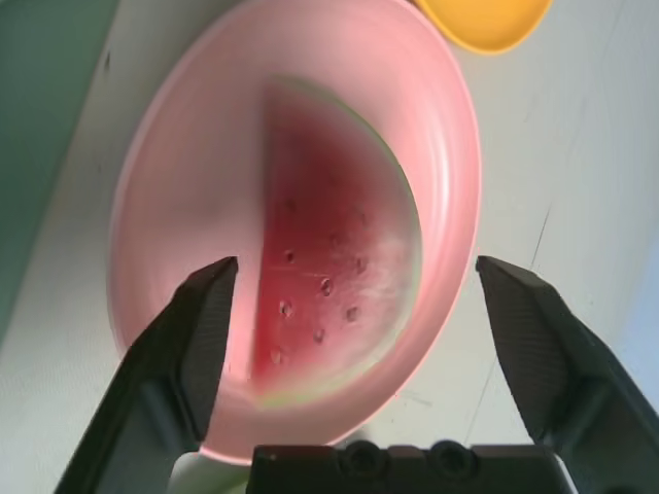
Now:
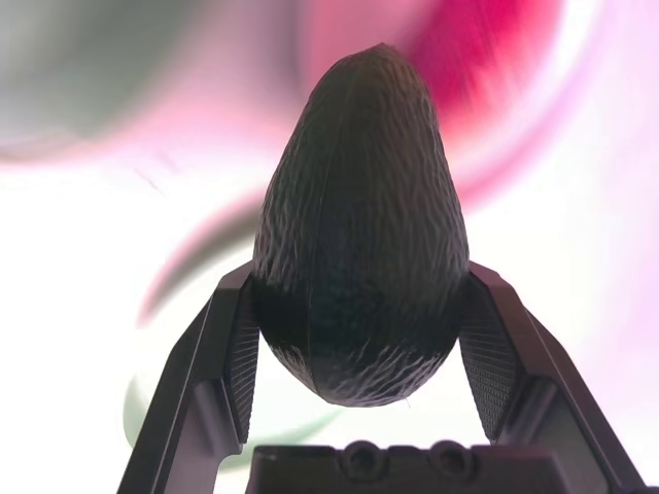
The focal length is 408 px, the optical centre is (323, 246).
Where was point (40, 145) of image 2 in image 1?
out of view
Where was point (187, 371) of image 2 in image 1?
on the gripper
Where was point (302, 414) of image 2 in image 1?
out of view
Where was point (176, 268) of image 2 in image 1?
out of view
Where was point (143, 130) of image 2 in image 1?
out of view
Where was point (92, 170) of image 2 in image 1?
out of view
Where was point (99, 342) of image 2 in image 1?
out of view
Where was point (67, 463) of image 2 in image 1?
out of view
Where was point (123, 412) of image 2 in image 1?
out of view
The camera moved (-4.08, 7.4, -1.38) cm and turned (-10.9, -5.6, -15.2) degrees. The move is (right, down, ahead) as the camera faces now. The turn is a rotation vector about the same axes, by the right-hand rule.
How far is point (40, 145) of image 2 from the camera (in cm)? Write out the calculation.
Same point in image 1: out of view, so can't triangulate
Depth ≈ 15.2 cm
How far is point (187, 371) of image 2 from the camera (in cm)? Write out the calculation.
Same point in image 1: it moves with the camera, so can't triangulate
Depth ≈ 9.0 cm
